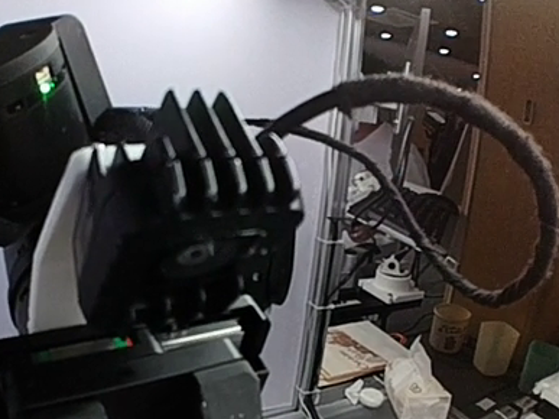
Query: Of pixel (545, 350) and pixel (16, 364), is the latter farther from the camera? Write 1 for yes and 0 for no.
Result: 0
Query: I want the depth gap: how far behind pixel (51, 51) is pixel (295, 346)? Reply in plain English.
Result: Pixel (295, 346) is 67.7 cm farther back.
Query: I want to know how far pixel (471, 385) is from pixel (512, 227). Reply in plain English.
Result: Somewhere around 90.8 cm.
